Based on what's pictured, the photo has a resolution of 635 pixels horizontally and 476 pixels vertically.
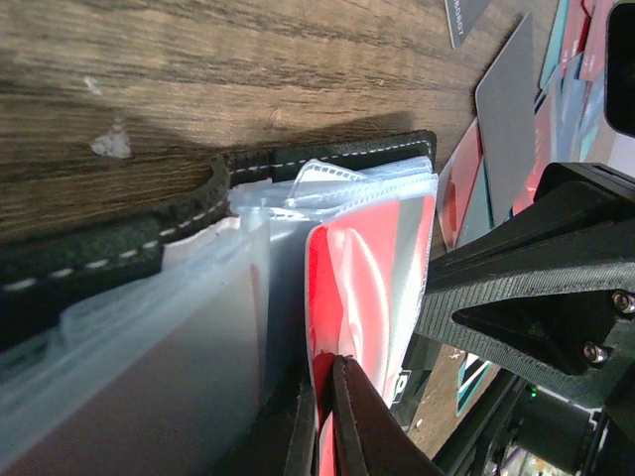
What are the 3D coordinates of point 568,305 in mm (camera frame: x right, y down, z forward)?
(84, 22, 131)

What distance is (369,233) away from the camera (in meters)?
0.09

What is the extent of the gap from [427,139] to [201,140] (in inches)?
2.68

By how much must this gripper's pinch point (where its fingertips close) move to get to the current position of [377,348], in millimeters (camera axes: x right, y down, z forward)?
(14, -6, 8)

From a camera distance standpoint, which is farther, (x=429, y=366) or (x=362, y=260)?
(x=429, y=366)

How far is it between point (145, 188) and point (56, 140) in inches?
0.54

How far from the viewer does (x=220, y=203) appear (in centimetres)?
6.3

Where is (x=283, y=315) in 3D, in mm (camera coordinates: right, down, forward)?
(-8, 15, 78)

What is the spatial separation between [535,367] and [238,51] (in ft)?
0.42

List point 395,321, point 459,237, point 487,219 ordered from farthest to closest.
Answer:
point 487,219 > point 459,237 > point 395,321

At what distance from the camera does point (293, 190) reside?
0.07 meters

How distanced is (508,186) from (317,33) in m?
0.15

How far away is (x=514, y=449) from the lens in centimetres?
39.4

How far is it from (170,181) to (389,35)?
6.8 centimetres

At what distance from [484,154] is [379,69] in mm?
87

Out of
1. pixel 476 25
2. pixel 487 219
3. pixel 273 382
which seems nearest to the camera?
pixel 273 382

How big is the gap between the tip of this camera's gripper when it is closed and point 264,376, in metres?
0.02

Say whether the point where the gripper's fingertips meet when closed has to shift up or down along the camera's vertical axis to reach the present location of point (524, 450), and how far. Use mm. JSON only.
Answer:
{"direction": "down", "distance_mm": 186}

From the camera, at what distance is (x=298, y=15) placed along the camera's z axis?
0.07m

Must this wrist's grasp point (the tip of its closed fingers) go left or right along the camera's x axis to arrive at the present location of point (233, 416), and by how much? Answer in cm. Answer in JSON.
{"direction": "left", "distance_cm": 1.8}

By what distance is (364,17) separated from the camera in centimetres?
8.9

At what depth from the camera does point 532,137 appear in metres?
0.21

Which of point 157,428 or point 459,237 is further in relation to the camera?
point 459,237

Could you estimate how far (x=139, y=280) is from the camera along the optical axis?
0.06 meters

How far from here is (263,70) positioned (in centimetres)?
7.2

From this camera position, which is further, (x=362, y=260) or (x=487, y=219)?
(x=487, y=219)

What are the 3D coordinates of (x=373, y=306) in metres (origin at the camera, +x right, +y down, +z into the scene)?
(0.013, 0.016, 0.096)
